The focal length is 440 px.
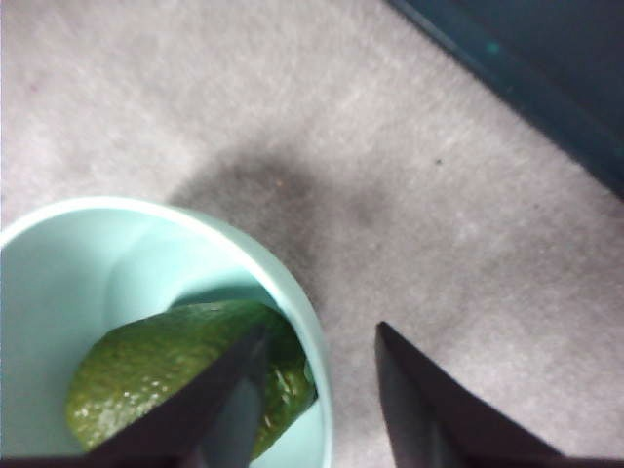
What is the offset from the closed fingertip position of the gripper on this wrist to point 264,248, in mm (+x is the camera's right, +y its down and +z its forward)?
(-21, -24, 33)

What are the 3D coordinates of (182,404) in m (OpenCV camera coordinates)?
(-0.025, 0.032, 0.081)

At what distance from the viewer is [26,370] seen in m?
0.153

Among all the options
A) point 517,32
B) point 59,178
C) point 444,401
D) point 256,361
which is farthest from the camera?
point 59,178

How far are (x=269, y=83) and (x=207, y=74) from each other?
2.4cm

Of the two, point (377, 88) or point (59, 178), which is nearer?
point (377, 88)

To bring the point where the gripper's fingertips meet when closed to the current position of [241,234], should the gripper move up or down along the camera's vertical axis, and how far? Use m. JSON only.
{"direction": "up", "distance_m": 0.029}

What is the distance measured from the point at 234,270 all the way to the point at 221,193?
0.098 feet

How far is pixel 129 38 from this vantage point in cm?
16.6

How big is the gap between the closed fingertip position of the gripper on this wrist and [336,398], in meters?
0.058

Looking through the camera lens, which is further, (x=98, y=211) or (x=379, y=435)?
(x=379, y=435)

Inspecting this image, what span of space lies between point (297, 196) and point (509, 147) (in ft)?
0.240

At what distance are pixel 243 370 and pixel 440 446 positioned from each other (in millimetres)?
42

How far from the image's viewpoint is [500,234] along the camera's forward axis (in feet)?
0.486

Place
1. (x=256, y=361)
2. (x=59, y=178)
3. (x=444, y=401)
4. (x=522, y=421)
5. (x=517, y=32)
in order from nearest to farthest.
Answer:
(x=444, y=401), (x=256, y=361), (x=517, y=32), (x=522, y=421), (x=59, y=178)

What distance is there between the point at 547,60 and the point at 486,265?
67mm

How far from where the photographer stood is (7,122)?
18.3 centimetres

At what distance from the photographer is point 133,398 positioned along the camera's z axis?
0.404ft

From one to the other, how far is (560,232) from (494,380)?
56 mm

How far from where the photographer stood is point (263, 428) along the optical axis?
120mm

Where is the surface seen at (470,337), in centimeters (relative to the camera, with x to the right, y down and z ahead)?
(5.3, 3.7, 15.5)

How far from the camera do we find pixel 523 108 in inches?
5.40

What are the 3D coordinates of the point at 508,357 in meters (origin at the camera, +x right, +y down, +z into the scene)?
(0.066, 0.043, 0.154)

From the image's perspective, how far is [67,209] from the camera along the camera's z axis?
0.117 metres

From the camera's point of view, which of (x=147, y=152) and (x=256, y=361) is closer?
(x=256, y=361)

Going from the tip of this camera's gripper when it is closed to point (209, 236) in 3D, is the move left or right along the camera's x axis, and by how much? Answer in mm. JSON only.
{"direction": "left", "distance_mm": 28}

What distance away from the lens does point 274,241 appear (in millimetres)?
165
